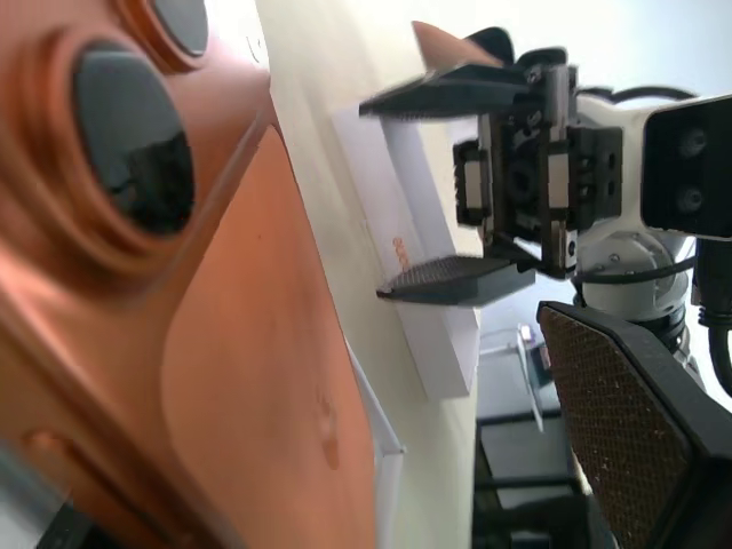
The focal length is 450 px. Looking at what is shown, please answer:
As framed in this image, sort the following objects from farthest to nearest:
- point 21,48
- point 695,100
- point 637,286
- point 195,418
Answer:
point 637,286 → point 695,100 → point 195,418 → point 21,48

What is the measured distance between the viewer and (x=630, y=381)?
0.068 m

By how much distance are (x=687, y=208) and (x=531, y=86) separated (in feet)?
0.222

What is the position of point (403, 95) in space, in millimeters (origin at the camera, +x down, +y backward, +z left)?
(-58, -143, -12)

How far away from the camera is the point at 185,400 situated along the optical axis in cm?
6.8

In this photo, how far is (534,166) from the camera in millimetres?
168

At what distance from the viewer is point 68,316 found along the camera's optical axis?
51mm

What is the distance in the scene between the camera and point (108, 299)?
0.057 metres

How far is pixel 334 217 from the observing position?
0.799 ft

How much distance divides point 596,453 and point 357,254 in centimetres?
19.3

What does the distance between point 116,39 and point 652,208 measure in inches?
6.82

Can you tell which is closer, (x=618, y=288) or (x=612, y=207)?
(x=612, y=207)

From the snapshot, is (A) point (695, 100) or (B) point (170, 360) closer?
(B) point (170, 360)

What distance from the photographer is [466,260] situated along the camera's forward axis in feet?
0.552

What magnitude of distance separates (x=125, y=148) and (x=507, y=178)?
0.148 metres

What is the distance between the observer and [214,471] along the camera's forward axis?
0.235ft

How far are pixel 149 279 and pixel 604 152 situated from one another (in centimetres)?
15.6

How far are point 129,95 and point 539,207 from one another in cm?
14.5

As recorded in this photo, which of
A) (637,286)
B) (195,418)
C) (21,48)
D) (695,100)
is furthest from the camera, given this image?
(637,286)

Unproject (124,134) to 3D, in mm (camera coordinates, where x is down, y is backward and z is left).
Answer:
(-19, -60, 33)

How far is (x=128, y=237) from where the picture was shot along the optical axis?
0.194 feet

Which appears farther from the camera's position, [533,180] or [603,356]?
[533,180]

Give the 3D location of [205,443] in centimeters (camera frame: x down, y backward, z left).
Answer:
(2.6, -7.1, 2.5)
